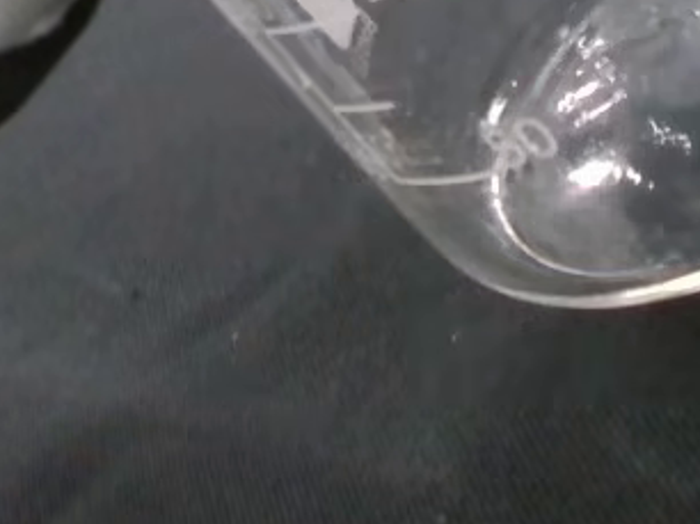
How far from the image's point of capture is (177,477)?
0.17m

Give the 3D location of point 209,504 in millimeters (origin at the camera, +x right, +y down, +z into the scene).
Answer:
(-16, 28, 161)

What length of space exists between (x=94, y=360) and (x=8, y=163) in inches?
3.35

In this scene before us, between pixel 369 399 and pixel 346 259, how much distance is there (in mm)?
28

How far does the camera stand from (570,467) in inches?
5.32

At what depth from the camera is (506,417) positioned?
145 millimetres

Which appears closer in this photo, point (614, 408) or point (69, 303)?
point (614, 408)

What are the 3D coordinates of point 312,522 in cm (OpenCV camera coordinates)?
(-0.4, 2.8, 14.9)

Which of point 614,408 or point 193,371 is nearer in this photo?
point 614,408

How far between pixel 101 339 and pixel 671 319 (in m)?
0.09

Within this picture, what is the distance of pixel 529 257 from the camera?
16.0 cm

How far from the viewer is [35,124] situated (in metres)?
0.28

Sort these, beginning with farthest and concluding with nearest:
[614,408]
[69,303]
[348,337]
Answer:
1. [69,303]
2. [348,337]
3. [614,408]

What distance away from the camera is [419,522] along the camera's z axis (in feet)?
0.46

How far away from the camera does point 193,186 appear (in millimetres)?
220

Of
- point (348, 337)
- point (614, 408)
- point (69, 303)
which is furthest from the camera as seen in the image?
point (69, 303)

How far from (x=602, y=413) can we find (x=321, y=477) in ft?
0.11

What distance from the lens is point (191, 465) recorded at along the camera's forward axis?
0.17 metres

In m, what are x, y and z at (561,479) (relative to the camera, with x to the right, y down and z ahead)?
(0.020, 0.021, 0.135)

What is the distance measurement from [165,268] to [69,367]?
2.0 centimetres

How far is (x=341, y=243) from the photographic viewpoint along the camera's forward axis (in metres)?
0.18

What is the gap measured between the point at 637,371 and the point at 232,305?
0.07 metres
